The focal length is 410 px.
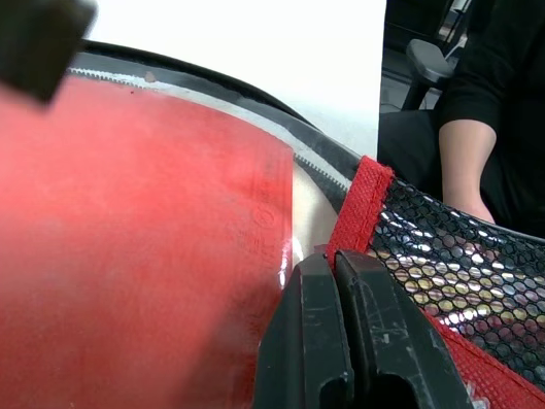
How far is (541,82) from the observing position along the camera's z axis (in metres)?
0.652

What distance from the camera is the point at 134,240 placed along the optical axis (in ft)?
0.347

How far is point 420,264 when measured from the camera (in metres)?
0.111

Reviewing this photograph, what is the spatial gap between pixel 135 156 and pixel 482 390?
0.113 meters

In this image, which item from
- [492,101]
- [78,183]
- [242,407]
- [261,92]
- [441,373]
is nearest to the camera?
[441,373]

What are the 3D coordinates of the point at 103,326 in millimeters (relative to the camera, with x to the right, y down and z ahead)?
(-38, 27, 91)

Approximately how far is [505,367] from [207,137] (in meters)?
0.110

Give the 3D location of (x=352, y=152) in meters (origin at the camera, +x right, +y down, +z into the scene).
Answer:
(0.027, -0.017, 0.139)

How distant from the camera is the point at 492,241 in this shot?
11.8cm

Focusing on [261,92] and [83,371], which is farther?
[261,92]

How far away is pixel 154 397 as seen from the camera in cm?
8.4

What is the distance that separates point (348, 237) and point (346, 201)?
0.011m

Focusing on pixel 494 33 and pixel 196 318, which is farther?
pixel 494 33

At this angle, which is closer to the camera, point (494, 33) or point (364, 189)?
point (364, 189)

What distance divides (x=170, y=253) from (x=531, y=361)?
0.098 meters

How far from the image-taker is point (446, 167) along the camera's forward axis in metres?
0.706

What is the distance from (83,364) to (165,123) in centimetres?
7.9

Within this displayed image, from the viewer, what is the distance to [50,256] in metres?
0.099

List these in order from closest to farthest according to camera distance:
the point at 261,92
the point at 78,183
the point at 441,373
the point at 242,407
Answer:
the point at 441,373
the point at 242,407
the point at 78,183
the point at 261,92

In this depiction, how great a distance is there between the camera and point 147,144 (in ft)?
0.420

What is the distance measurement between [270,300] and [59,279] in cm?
5.0

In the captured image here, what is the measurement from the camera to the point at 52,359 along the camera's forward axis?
8.5cm

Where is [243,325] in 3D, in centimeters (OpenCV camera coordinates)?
(-0.7, 2.9, 9.6)
